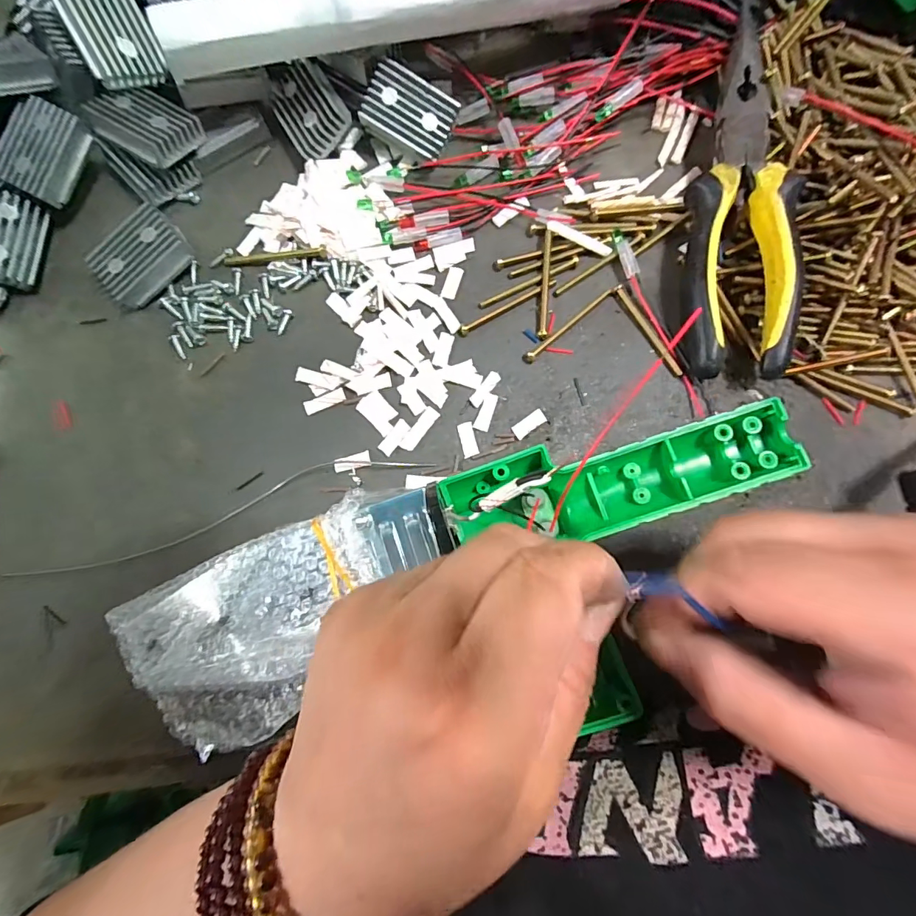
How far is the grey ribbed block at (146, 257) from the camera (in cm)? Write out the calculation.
Edge pixels: (104, 292), (176, 226)
Actual size ≈ 5.1 cm
Apparent size = √((176 − 104)² + (292 − 226)²) = 98 px
Focal length ≈ 450 px
Distance from the camera = focal length × actual size ÷ apparent size = 450 × 5.1 ÷ 98 = 23.4 cm
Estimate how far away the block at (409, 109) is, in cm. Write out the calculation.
Edge pixels: (367, 87), (449, 138)
Actual size ≈ 5.1 cm
Apparent size = √((449 − 367)² + (138 − 87)²) = 97 px
Distance from the camera = focal length × actual size ÷ apparent size = 450 × 5.1 ÷ 97 = 23.7 cm
